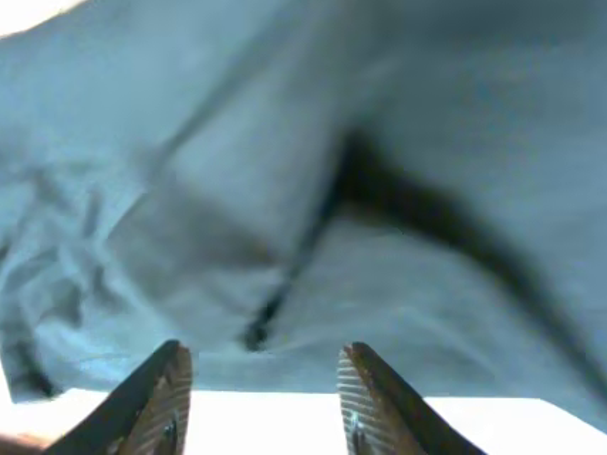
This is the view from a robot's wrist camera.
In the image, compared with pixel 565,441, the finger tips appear higher.
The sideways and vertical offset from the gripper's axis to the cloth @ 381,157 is 45 mm to the right and 12 mm up.
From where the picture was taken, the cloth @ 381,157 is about 176 mm away.
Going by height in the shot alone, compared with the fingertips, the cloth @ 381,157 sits higher.
